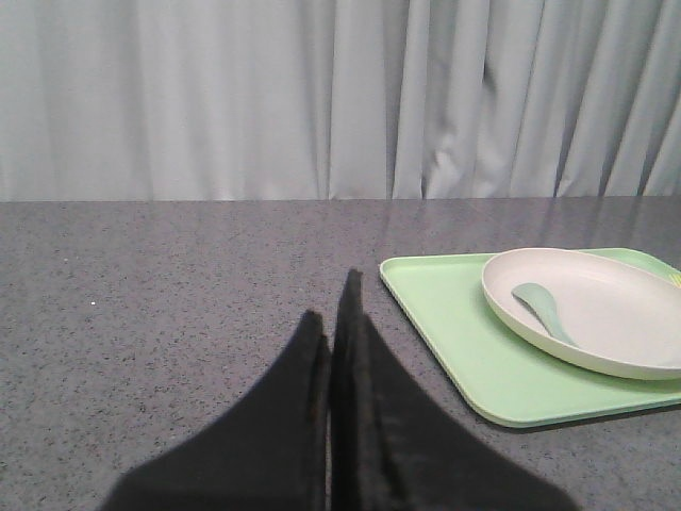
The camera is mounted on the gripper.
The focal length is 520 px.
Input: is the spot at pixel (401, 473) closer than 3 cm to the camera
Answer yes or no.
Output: no
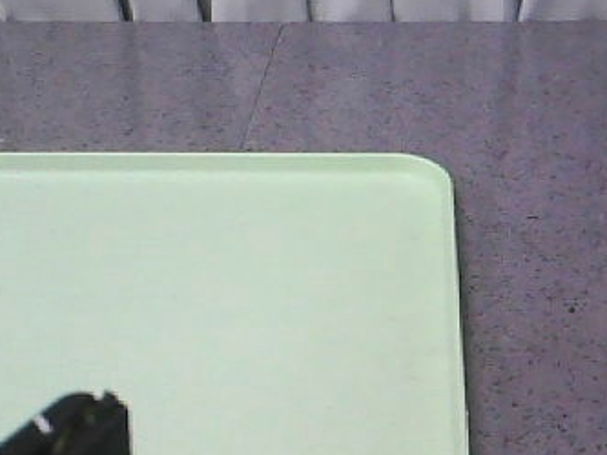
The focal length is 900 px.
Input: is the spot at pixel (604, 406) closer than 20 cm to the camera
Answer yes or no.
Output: no
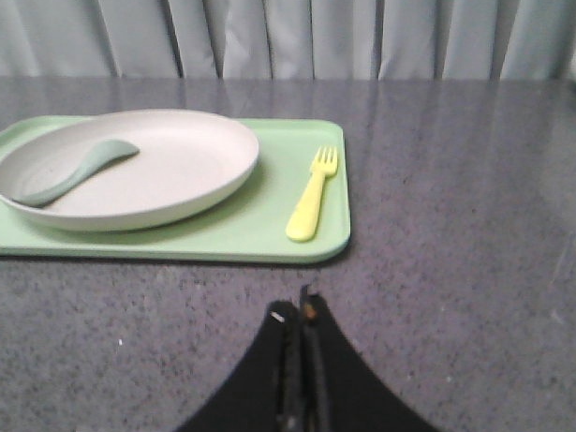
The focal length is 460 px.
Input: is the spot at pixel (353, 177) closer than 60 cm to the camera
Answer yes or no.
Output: yes
